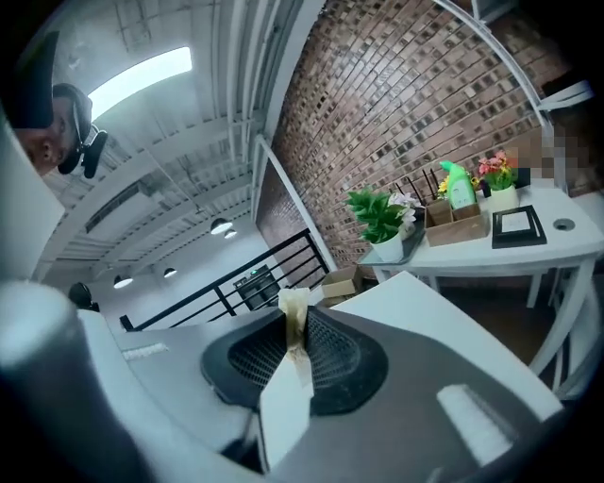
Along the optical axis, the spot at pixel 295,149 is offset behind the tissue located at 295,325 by one hundred forty-one centimetres.
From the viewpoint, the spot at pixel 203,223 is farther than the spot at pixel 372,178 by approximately three hundred twenty-nine centimetres.
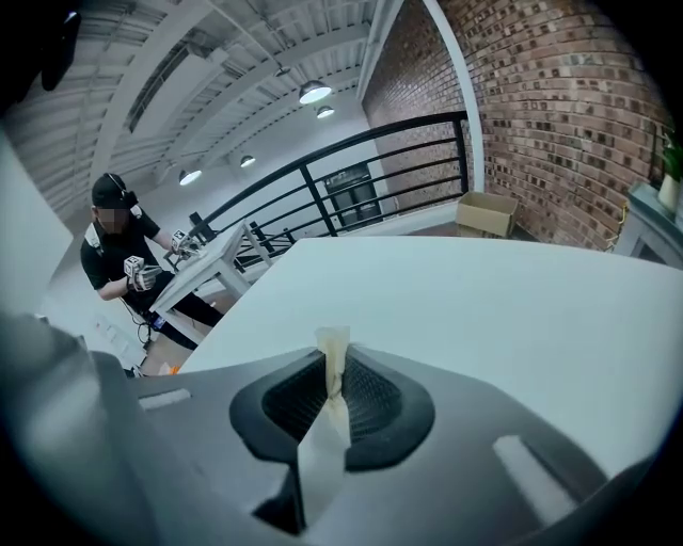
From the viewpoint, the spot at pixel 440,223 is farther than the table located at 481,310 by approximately one hundred seventeen centimetres.
